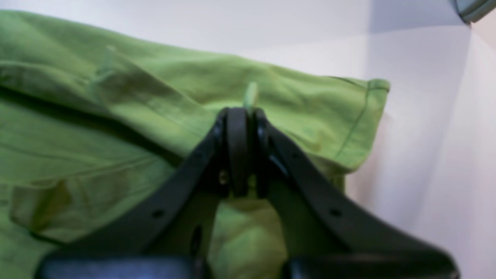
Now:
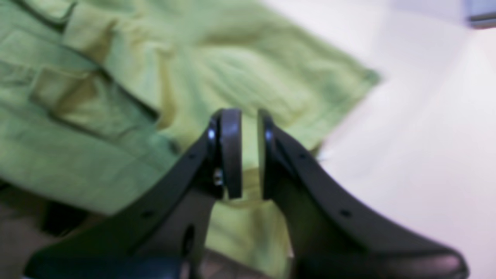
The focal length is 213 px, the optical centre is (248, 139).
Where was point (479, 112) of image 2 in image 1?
out of view
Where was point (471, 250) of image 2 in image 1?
out of view
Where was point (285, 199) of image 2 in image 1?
on the gripper
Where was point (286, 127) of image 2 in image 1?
hidden
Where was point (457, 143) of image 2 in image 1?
out of view
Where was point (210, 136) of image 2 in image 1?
on the gripper
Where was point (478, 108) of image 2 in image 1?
out of view
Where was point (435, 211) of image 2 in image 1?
out of view
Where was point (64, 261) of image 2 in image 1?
on the gripper
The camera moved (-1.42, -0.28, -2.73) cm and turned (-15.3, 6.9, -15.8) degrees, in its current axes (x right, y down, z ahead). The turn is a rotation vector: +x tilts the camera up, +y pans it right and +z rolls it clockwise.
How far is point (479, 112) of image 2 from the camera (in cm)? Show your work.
Same point in image 1: out of view, so can't triangulate
Estimated depth ≈ 29.0 cm
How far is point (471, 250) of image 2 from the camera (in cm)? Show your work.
Same point in image 1: out of view, so can't triangulate
Estimated depth ≈ 32.1 cm
